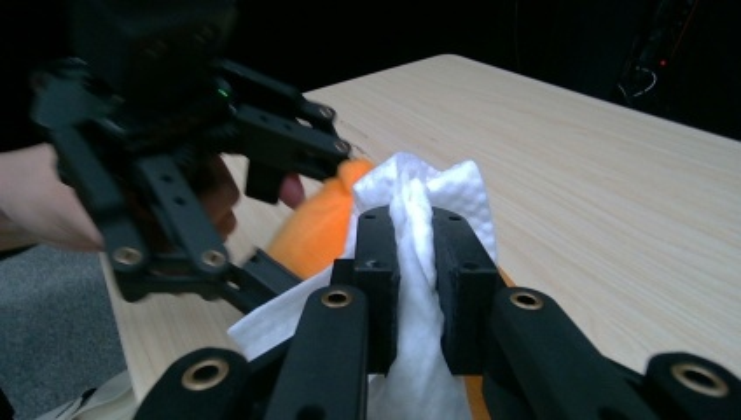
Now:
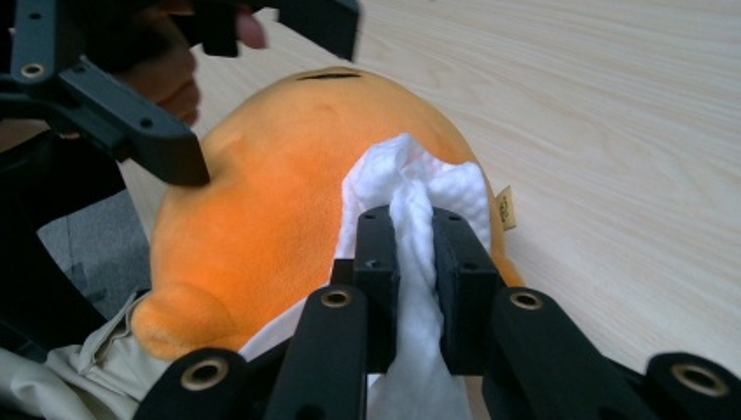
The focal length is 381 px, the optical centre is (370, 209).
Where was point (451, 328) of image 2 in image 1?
on the gripper
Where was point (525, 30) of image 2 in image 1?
[517, 193]
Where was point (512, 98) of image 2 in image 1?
[510, 262]
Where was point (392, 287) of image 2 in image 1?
on the gripper
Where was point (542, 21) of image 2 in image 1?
[531, 187]
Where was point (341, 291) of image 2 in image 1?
on the gripper
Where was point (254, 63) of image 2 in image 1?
hidden
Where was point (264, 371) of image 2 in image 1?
on the gripper
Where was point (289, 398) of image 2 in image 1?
on the gripper
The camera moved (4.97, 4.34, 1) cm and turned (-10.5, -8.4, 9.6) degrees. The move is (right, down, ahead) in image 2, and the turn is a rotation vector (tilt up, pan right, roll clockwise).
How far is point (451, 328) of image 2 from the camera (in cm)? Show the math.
Same point in image 1: it moves with the camera, so can't triangulate
Depth ≈ 7.6 cm
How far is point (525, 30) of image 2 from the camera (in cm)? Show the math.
Same point in image 1: (517, 193)
Lens distortion: small
With the camera's turn undone = (517, 193) rotated by (10.5, 8.4, -9.6) degrees = (580, 86)
Parallax in y = 86 - 30 = 56 px
Pixels from centre = 86 - 209 = -123 px
Depth = (focal length * move down - pixels from centre * move ahead) / parallax = (381 * 4.34 - (-123) * 1) / 56 = (1653.54 - (-123)) / 56 = 1776.54 / 56 = 31.7 cm
